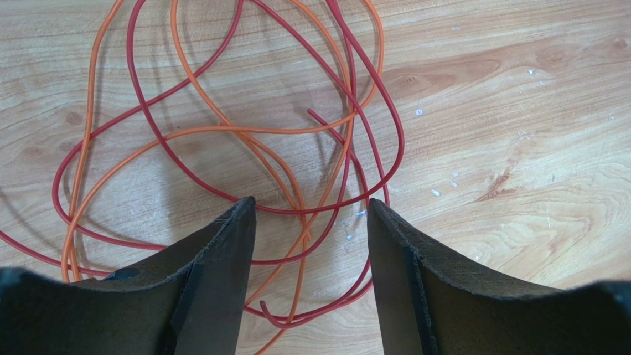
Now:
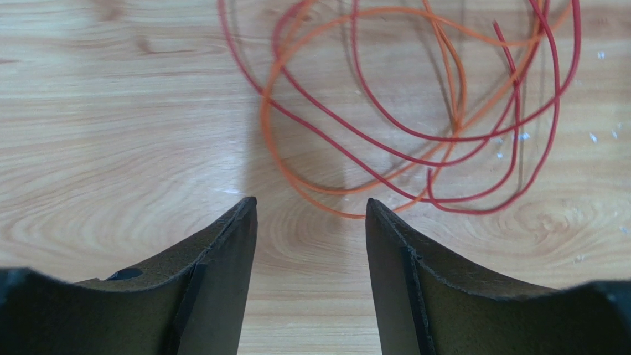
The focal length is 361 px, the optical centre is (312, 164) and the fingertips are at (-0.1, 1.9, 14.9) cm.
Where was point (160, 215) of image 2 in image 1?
out of view
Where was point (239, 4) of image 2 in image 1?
out of view
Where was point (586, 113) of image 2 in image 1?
[423, 171]
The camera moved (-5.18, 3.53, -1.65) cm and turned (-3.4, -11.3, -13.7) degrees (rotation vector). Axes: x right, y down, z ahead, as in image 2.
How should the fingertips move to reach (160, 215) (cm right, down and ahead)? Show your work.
In image 1: out of view, so can't triangulate
Estimated depth ≈ 17.8 cm
Right of the camera = (x − centre x) × depth ÷ focal length = (160 − 312) × 17.8 ÷ 361 = -7.5 cm
Down from the camera = (y − centre y) × depth ÷ focal length = (215 − 164) × 17.8 ÷ 361 = 2.5 cm
From the fingertips = (right, down, depth) − fingertips = (-7.5, 2.5, 17.8) − (-0.1, 1.9, 14.9) = (-7.4, 0.6, 2.9) cm
Between the fingers? no
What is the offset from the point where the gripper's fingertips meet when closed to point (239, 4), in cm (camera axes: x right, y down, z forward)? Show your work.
In image 1: out of view, so can't triangulate
Estimated depth ≈ 16.3 cm
Right of the camera = (x − centre x) × depth ÷ focal length = (239 − 312) × 16.3 ÷ 361 = -3.3 cm
Down from the camera = (y − centre y) × depth ÷ focal length = (4 − 164) × 16.3 ÷ 361 = -7.2 cm
From the fingertips = (right, down, depth) − fingertips = (-3.3, -7.2, 16.3) − (-0.1, 1.9, 14.9) = (-3.2, -9.1, 1.4) cm
Between the fingers? no
